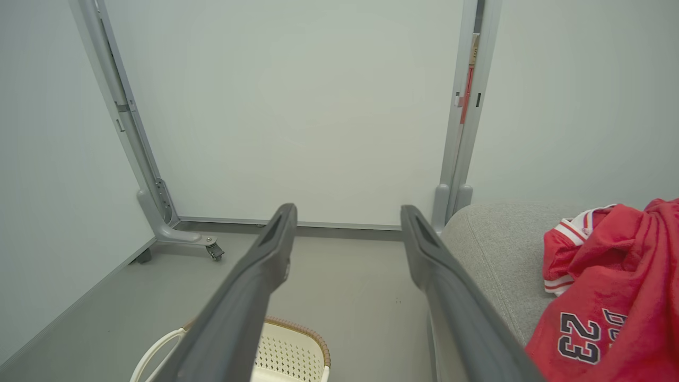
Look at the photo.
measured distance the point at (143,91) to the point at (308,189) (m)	0.587
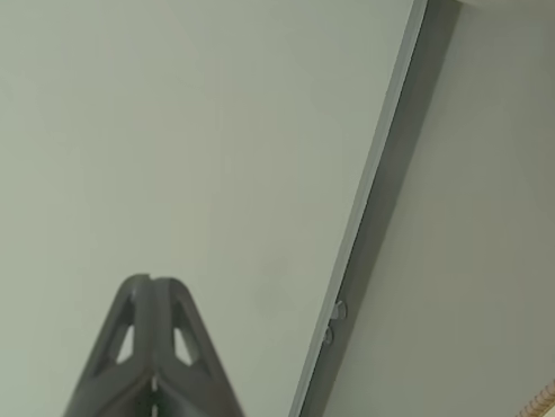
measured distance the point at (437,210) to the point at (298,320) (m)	0.274
